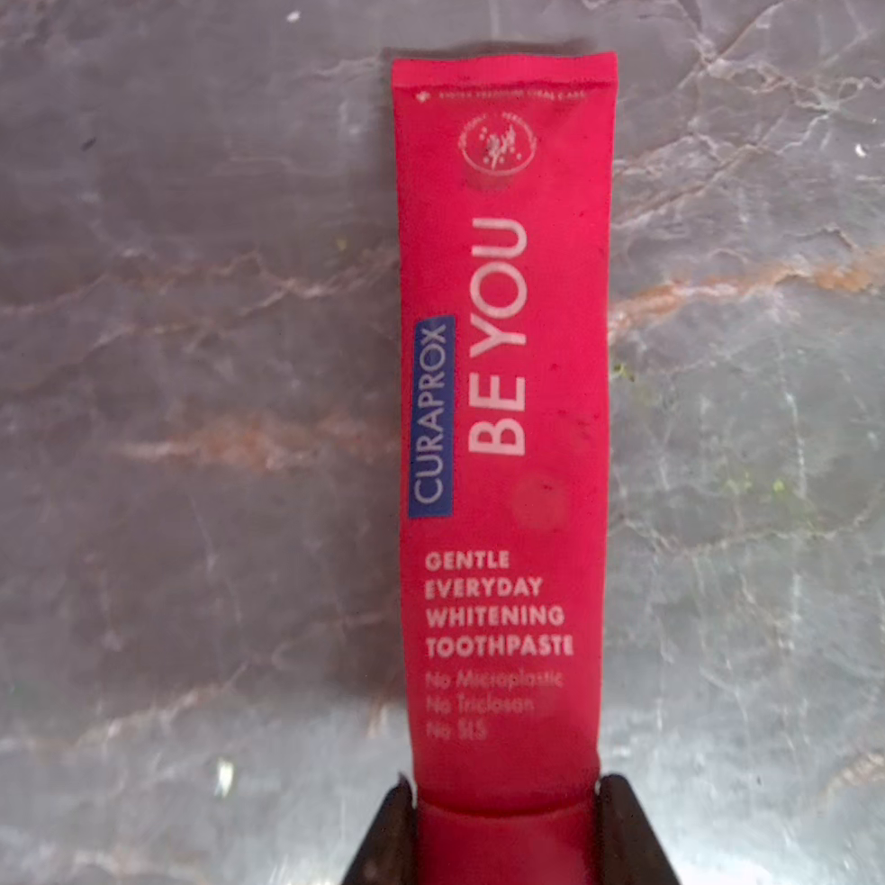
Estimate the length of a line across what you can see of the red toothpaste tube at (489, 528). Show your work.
Physical span ≈ 3.2 cm
Edges: (401, 528), (605, 528)
Span in pixels = 605 − 401 = 204 px
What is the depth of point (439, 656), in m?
0.09
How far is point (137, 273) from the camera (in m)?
0.13
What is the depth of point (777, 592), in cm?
13.5
